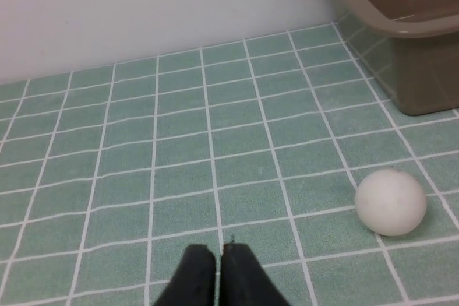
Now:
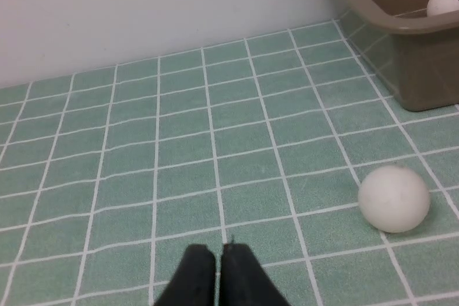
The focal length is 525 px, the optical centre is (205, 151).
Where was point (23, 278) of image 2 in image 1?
[18, 275]
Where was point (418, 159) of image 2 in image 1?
[415, 163]
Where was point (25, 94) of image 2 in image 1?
[22, 91]
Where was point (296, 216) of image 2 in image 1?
[293, 218]
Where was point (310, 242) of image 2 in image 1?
[306, 244]
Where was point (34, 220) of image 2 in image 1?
[30, 217]
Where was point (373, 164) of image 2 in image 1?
[369, 167]
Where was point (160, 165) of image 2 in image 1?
[157, 164]
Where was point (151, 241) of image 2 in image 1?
[147, 240]
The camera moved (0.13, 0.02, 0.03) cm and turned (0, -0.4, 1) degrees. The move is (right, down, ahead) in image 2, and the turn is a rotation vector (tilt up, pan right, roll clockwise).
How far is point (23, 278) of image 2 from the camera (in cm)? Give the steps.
In image 1: (18, 275)
Lens distortion: small
With the camera's turn undone = (18, 275) rotated by (0, 0.4, -1) degrees = (24, 278)
Parallax in x = 24 - 23 = 1 px, too small to triangulate
Depth by eye ≈ 33.9 cm
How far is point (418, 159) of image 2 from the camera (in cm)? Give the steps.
In image 1: (415, 163)
Lens distortion: small
With the camera's turn undone = (415, 163) rotated by (0, 0.4, -1) degrees = (419, 159)
Parallax in x = 419 - 418 = 1 px, too small to triangulate
Depth by eye ≈ 36.2 cm
